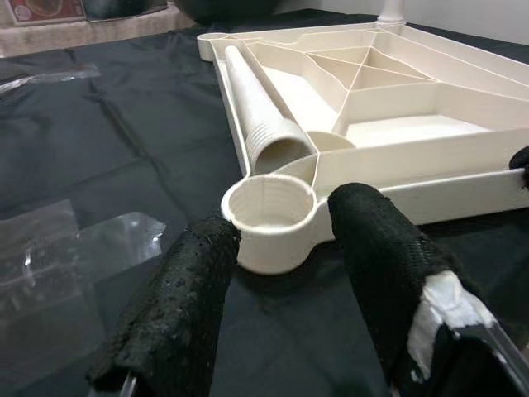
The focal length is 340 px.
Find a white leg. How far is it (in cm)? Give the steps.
Position in the image: (392, 16)
Endpoints: (381, 12), (402, 12)
Size in the image = 402 - 381 = 21 px
Physical size ≈ 3.4 cm
Depth = focal length × physical size / size in the image = 340 × 3.4 / 21 = 55.0 cm
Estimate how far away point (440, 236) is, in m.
0.20
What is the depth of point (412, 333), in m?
0.06
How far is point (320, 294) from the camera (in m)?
0.17
